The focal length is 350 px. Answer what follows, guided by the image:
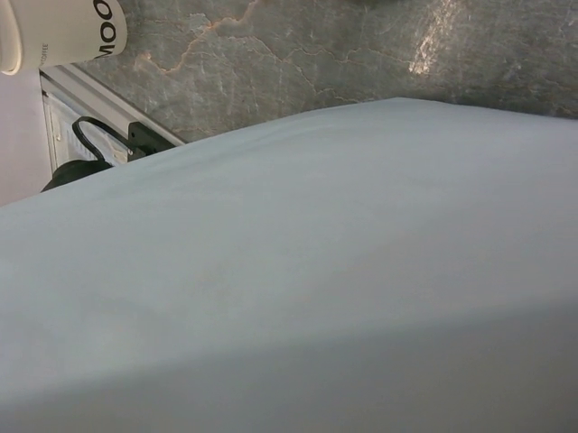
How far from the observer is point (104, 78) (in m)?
0.42

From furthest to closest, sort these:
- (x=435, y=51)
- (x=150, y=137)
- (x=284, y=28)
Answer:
(x=150, y=137) → (x=284, y=28) → (x=435, y=51)

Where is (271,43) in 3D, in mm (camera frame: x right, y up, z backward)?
(-13, 139, -282)

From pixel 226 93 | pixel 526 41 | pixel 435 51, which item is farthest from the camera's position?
pixel 226 93

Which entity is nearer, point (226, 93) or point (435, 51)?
point (435, 51)

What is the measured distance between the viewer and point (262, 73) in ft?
0.97

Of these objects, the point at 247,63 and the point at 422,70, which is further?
the point at 247,63

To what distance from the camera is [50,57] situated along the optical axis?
32.1 cm

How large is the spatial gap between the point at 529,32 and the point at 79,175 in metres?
0.33

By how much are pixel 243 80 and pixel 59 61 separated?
0.18 meters

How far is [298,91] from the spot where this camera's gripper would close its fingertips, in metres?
0.18

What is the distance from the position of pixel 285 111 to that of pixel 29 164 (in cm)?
50.0

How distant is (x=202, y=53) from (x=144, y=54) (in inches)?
3.46

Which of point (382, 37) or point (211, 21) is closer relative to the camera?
point (382, 37)

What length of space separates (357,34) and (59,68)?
1.423ft

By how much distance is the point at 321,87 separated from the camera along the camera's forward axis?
10.70 inches

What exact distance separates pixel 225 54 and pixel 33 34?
0.16 metres

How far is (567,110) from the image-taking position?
194 mm

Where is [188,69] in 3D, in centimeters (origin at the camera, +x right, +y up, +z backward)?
(-9.6, 14.4, -34.2)

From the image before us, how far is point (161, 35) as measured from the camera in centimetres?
34.6

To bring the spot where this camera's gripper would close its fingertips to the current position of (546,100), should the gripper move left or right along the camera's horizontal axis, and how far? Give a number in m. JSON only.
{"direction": "right", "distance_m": 0.149}

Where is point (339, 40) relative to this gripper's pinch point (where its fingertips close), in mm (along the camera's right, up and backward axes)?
(39, 147, -101)

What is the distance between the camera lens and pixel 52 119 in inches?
20.91

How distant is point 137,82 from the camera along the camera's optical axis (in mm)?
392

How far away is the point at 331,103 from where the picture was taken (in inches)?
10.71

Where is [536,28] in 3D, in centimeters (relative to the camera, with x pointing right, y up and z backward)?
(13.4, 10.2, -18.8)
